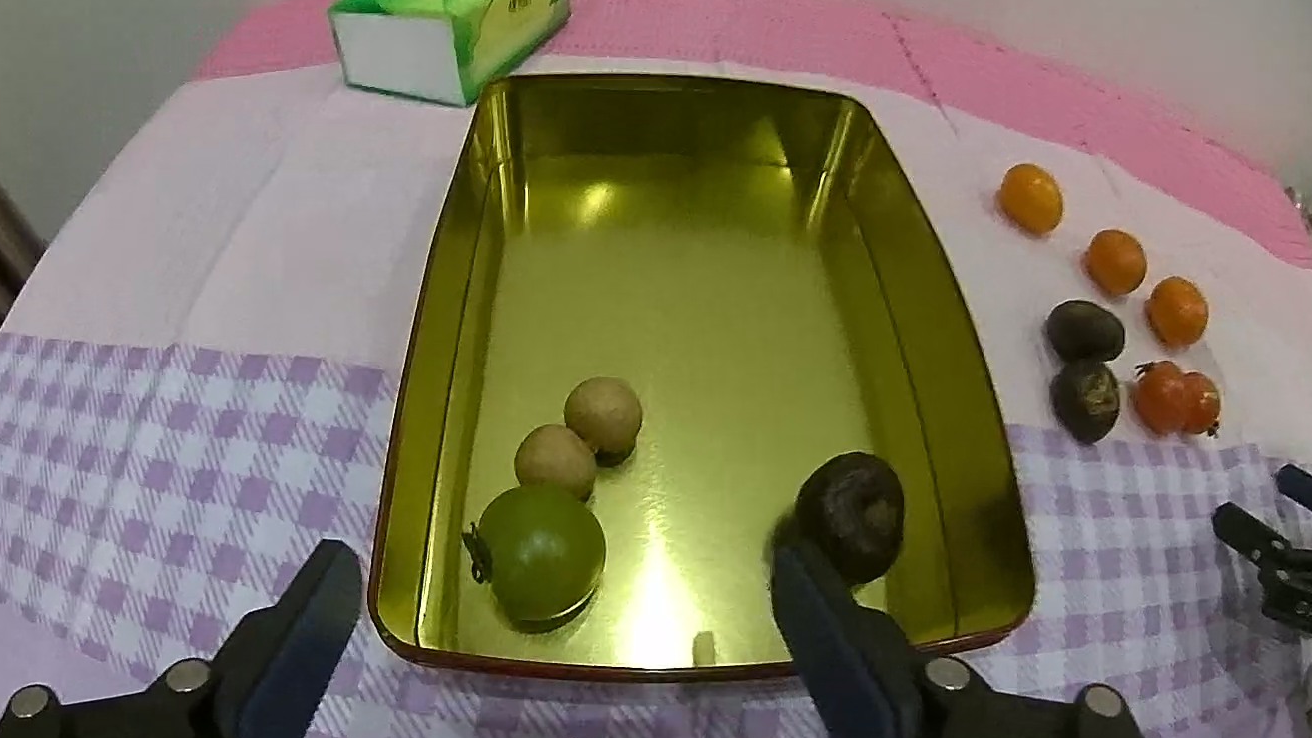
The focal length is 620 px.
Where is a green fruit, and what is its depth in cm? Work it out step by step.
Location: (533, 544)
Opposite edges: (489, 505), (585, 601)
Size in the image = √((585 − 489)² + (601 − 505)²) = 136 px
True size ≈ 3.7 cm
Depth = focal length × true size / size in the image = 620 × 3.7 / 136 = 16.9 cm
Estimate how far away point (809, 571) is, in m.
0.092
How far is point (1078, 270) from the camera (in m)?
0.248
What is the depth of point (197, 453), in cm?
20.7
